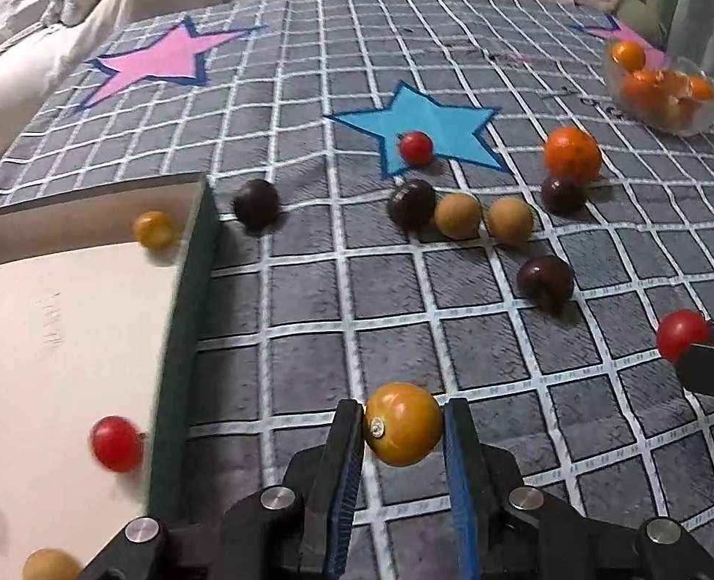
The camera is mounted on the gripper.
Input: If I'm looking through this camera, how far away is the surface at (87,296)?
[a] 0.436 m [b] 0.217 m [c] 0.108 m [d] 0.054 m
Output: b
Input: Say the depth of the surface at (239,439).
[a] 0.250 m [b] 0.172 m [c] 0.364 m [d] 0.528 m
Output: b
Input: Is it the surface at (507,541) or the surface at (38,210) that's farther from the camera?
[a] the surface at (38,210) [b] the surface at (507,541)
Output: a
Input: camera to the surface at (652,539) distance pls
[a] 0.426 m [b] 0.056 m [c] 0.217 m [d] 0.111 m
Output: b
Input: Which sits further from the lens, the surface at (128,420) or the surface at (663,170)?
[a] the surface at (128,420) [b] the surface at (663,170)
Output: b
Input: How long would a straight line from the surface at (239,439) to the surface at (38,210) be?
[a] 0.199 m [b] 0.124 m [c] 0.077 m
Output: a
